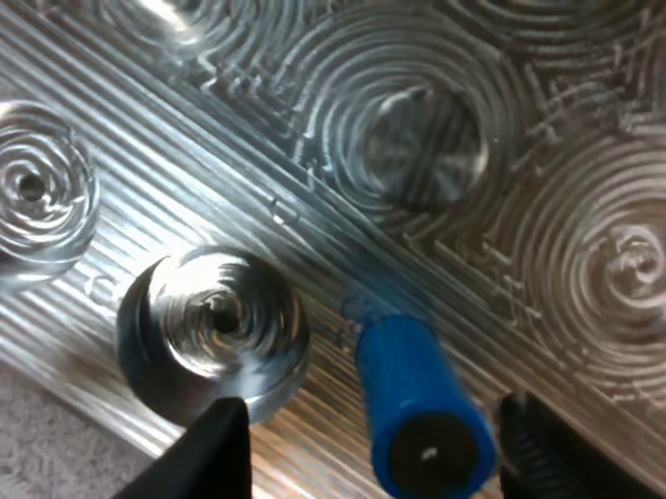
**Please tell me the depth of pixel column 484, row 477 as seen from the camera.**
About 9.5 centimeters

**The empty pocket at pixel column 213, row 332 or the blue cylinder at pixel column 421, row 417: which one is farther away from the camera?**
The empty pocket

**what is distance of pixel column 129, row 331 to the camera**
About 13.7 centimeters

**Calculate the distance from the blue cylinder at pixel column 421, row 417 to the empty pocket at pixel column 213, row 332.**
About 6.3 centimeters

**What's the depth of pixel column 418, row 299 in this frame?**
About 13.8 centimeters

